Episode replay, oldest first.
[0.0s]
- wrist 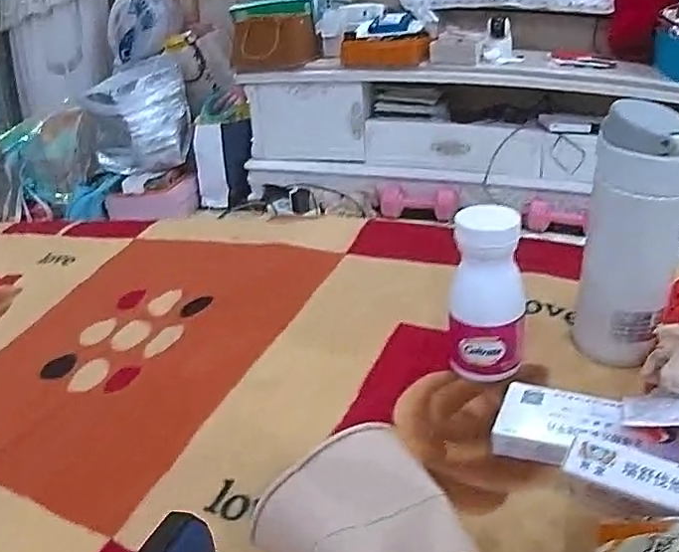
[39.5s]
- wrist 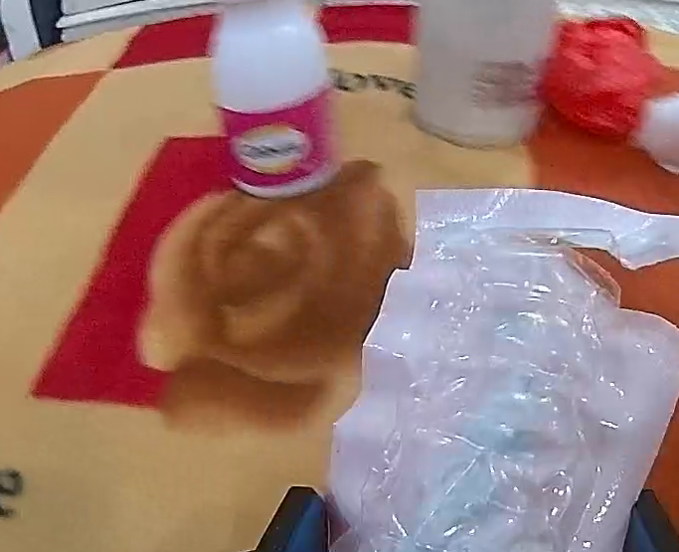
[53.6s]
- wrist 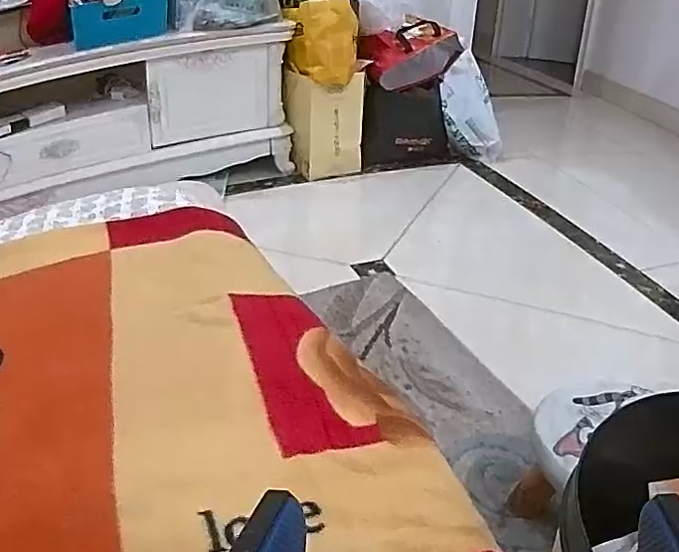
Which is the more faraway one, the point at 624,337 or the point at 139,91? Of the point at 624,337 and the point at 139,91, the one sitting further away is the point at 139,91.
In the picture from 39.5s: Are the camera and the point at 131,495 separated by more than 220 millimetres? nope
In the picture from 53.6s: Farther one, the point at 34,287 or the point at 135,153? Comparing how far the point at 34,287 and the point at 135,153 are from the camera, the farther is the point at 135,153.
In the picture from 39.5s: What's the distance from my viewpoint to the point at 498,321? From where the picture was taken, the point at 498,321 is about 110 millimetres away.
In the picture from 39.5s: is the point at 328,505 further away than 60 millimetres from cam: yep
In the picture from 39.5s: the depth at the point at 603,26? The depth at the point at 603,26 is 272 millimetres.
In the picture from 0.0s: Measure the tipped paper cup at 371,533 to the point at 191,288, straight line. A straight line from the tipped paper cup at 371,533 to the point at 191,288 would be 354 millimetres long.
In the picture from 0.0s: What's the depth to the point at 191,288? The point at 191,288 appears at a camera distance of 541 millimetres.
